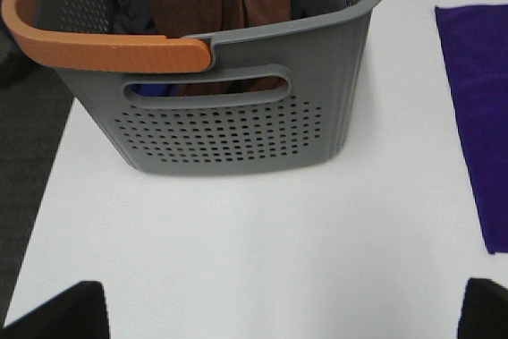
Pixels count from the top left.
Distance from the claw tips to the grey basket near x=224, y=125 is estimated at 28.3 centimeters.
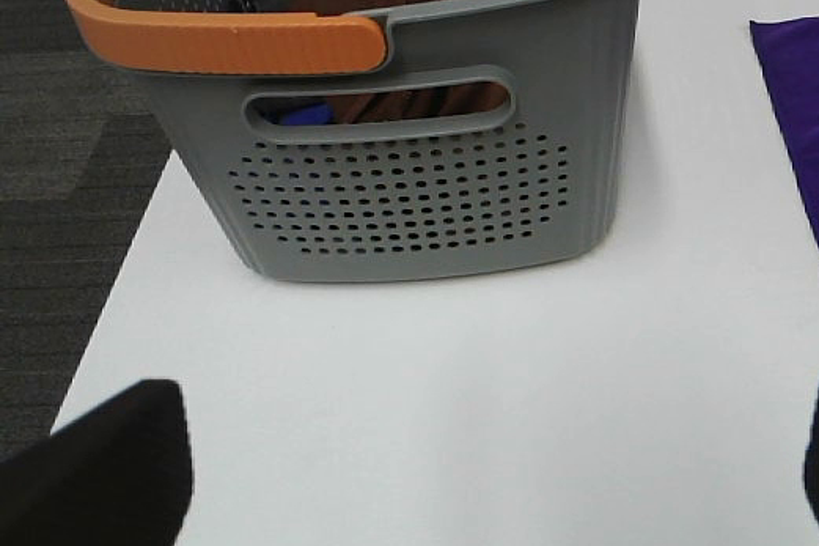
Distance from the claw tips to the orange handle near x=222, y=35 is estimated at 26.1 centimeters.
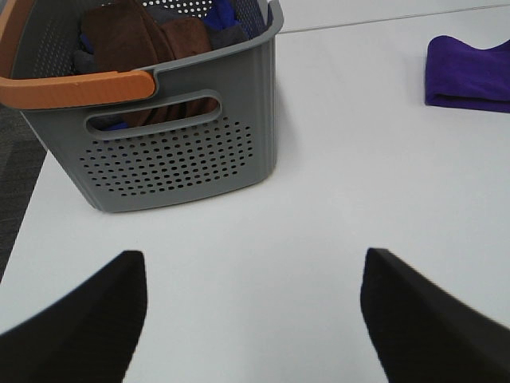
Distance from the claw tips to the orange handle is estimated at 26.9 centimeters.
